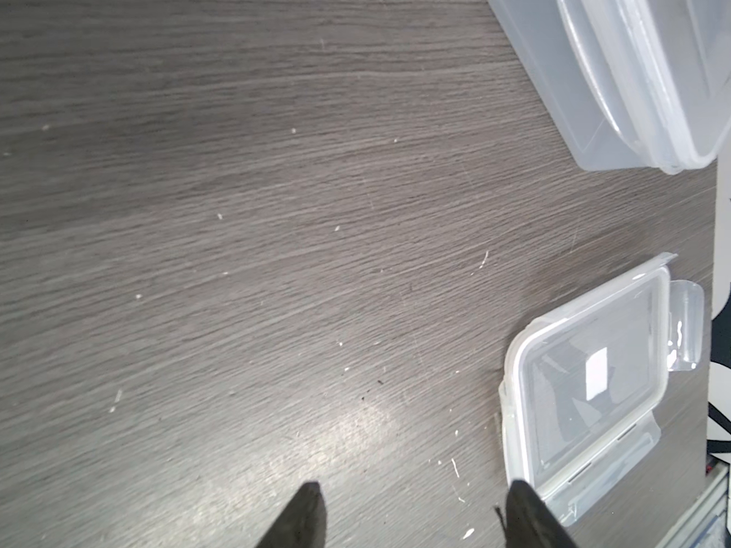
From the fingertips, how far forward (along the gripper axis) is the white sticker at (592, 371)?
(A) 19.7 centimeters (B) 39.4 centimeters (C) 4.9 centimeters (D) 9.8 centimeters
A

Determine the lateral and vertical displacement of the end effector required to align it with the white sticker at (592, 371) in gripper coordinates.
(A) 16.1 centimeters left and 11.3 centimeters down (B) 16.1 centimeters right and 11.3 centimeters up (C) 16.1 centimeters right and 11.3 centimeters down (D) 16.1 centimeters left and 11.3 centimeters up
C

